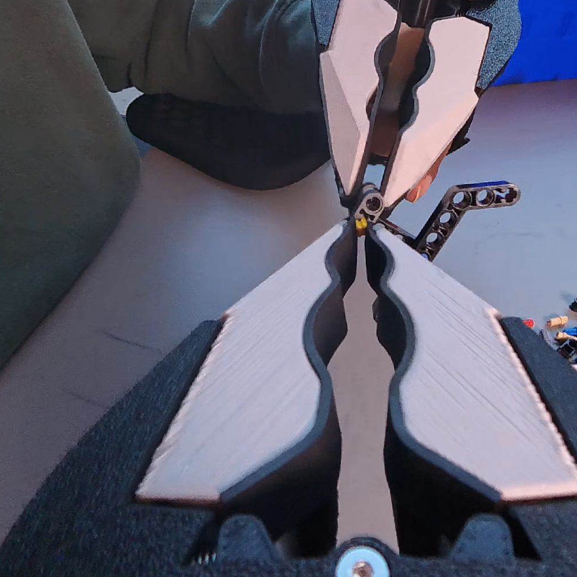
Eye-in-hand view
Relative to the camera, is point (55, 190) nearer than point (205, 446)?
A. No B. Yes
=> A
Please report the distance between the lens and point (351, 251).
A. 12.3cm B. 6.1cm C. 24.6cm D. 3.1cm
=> A
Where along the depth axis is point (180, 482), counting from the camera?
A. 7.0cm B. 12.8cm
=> A
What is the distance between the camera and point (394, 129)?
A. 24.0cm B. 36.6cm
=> A
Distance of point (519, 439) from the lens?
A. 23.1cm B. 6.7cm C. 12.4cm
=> B
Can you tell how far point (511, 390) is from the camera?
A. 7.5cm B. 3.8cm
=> A
